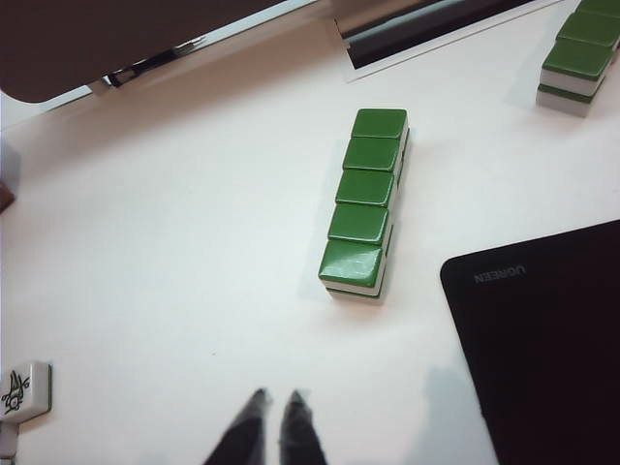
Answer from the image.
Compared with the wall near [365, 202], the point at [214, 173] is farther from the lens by 123 mm.
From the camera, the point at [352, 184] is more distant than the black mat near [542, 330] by 52 mm.
